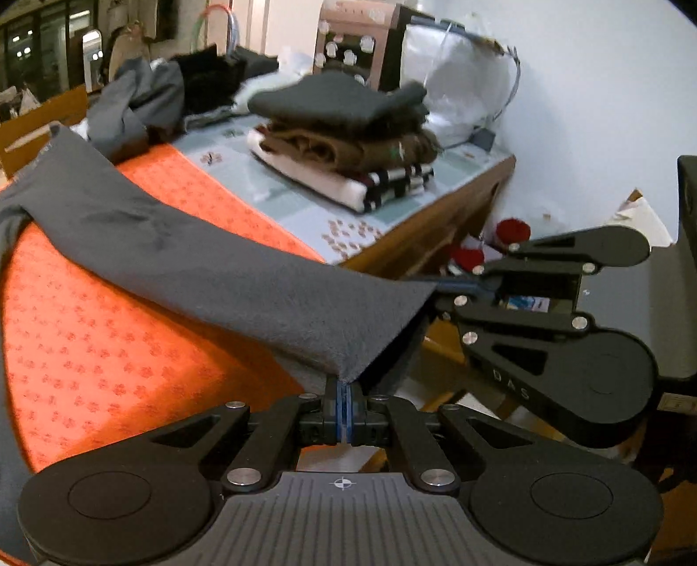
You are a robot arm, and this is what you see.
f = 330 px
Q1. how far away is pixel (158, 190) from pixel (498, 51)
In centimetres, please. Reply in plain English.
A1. The segment joining pixel (498, 51) and pixel (158, 190) has a length of 77.0 cm.

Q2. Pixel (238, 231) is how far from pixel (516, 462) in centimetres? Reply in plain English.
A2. The 3D distance between pixel (516, 462) and pixel (238, 231) comes to 38.8 cm.

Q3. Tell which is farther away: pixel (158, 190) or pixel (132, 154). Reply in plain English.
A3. Of pixel (158, 190) and pixel (132, 154), the one with the larger depth is pixel (132, 154).

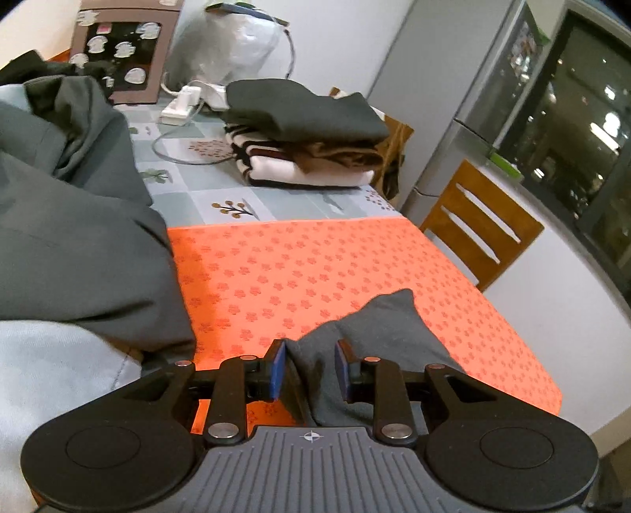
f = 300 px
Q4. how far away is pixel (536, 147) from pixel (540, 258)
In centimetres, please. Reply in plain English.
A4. The segment joining pixel (540, 258) and pixel (536, 147) has a length of 68.3 cm.

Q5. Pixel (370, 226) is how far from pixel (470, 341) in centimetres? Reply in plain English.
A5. The 3D distance between pixel (470, 341) and pixel (370, 226) comes to 25.1 cm.

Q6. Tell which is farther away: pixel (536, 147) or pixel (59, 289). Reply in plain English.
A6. Of pixel (536, 147) and pixel (59, 289), the one with the larger depth is pixel (536, 147).

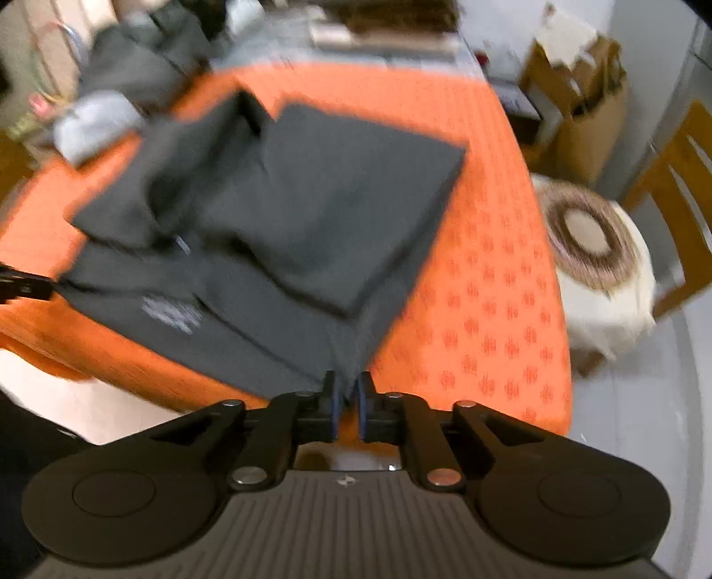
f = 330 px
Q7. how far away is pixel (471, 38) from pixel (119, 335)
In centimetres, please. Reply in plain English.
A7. The segment joining pixel (119, 335) and pixel (471, 38) has a length of 138.4 cm.

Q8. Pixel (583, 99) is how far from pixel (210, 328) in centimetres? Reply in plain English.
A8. The 3D distance between pixel (210, 328) and pixel (583, 99) comes to 102.0 cm.

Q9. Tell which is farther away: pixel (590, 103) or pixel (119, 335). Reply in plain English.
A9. Of pixel (590, 103) and pixel (119, 335), the one with the larger depth is pixel (590, 103).

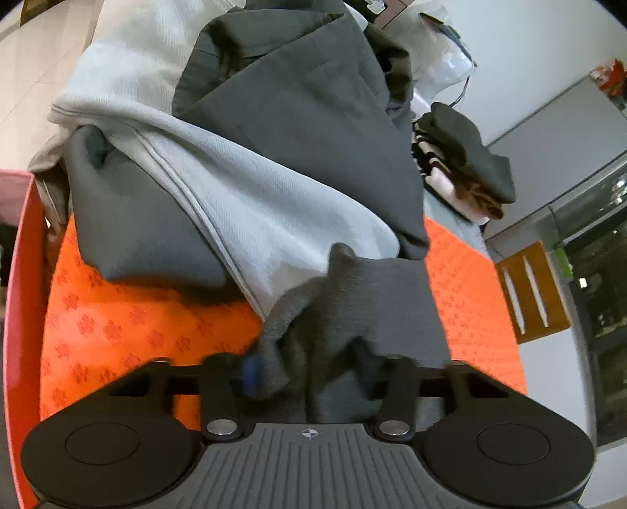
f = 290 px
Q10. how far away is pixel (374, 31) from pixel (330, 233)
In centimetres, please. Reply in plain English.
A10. The segment joining pixel (330, 233) and pixel (374, 31) has a length of 25.0 cm.

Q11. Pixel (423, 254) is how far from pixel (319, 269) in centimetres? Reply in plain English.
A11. The 3D distance between pixel (319, 269) and pixel (423, 254) comes to 14.1 cm.

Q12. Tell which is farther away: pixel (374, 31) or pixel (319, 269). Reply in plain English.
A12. Of pixel (374, 31) and pixel (319, 269), the one with the larger depth is pixel (374, 31).

